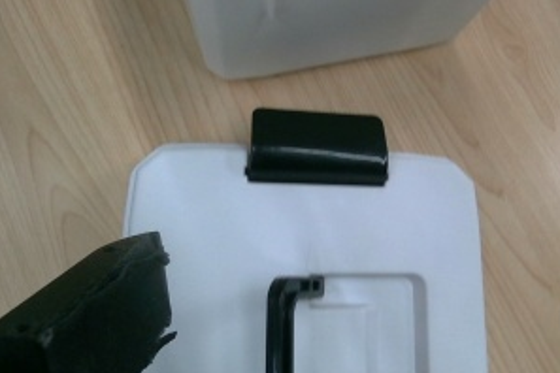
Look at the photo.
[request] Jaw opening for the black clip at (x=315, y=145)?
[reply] 3.6 cm.
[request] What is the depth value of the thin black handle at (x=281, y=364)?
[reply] 18.3 cm.
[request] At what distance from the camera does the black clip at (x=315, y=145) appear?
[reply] 19.8 cm.
